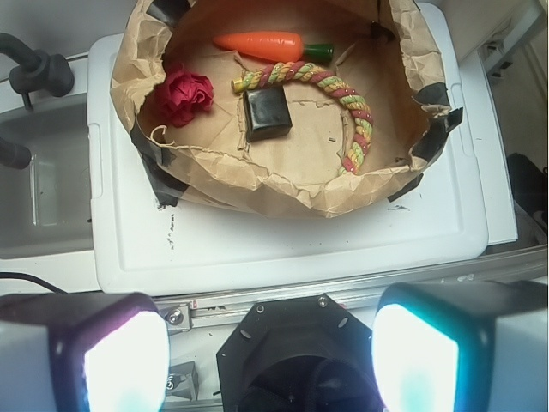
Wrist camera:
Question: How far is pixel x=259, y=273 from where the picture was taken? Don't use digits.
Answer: Two hundred seventy-seven millimetres.

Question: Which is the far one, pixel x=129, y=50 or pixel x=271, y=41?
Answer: Pixel x=271, y=41.

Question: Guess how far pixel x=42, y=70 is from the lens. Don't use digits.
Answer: Two hundred seventy-five millimetres.

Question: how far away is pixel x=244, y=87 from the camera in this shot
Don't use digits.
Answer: Two hundred seventy-nine millimetres.

